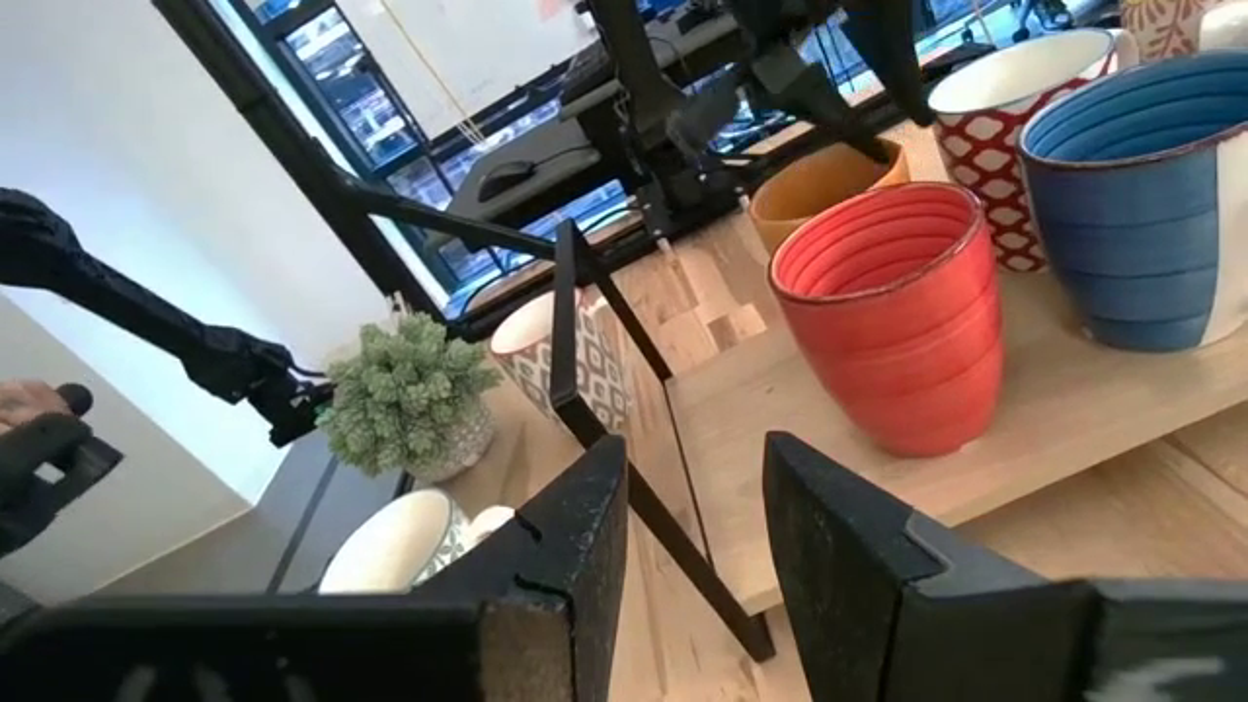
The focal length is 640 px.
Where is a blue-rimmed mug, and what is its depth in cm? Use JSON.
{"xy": [1167, 221], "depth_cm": 22.8}
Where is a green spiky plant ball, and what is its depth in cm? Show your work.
Pixel: (414, 381)
Endpoints: (354, 465), (444, 328)
Size in pixels = √((444 - 354)² + (465 - 328)²) = 164 px
True size ≈ 13.2 cm
Distance = focal length × true size / size in pixels = 640 × 13.2 / 164 = 51.5 cm
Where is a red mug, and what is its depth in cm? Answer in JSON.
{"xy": [890, 301], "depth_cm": 23.5}
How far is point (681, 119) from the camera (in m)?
0.325
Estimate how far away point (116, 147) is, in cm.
275.4
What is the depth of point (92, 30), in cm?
257.5
